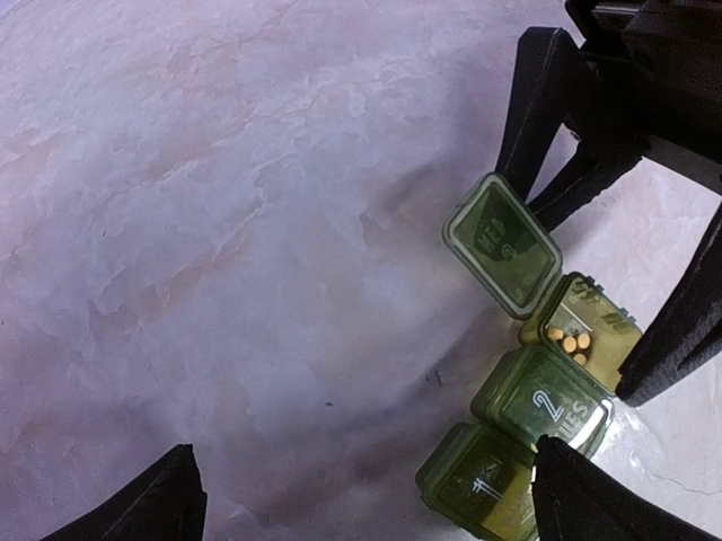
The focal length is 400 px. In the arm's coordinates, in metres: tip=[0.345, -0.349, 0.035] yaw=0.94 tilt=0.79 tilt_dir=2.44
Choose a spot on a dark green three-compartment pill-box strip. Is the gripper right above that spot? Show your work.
Dark green three-compartment pill-box strip: pixel (539, 391)
Spot straight below the gripper: (360, 455)
Error right in the image ≈ 0.051 m
Error up in the image ≈ 0.017 m
Image right, in the arm's axes = (cos(yaw), sin(yaw)) = (cos(0.94), sin(0.94)) = (0.590, 0.808)
Image up, in the arm's axes = (-sin(yaw), cos(yaw)) = (-0.808, 0.590)
Move = error right × image right + error up × image up = 0.051 × (0.590, 0.808) + 0.017 × (-0.808, 0.590) = (0.016, 0.051) m
New position = tip + move = (0.345, -0.349) + (0.016, 0.051) = (0.361, -0.298) m
Distance to move = √(0.016² + 0.051²) = 0.053 m
Lined up (within 0.02 m)? 0.053 ≥ 0.02, so no
